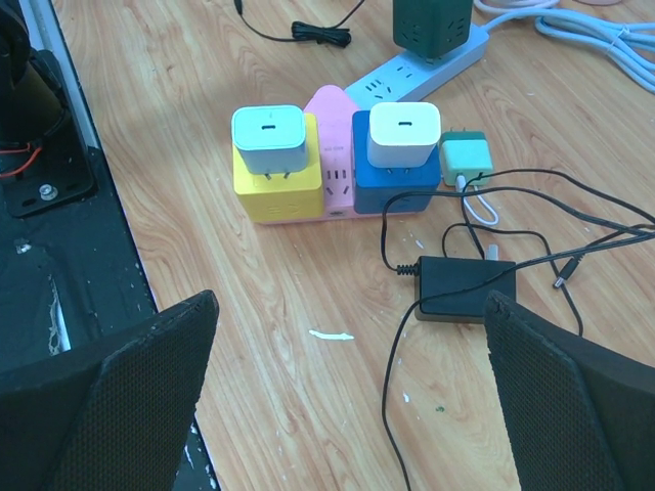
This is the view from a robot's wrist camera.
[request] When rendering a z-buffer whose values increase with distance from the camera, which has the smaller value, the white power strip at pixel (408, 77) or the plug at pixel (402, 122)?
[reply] The plug
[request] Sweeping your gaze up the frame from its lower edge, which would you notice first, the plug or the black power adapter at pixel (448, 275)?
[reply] The black power adapter
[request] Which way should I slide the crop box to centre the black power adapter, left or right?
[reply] Right
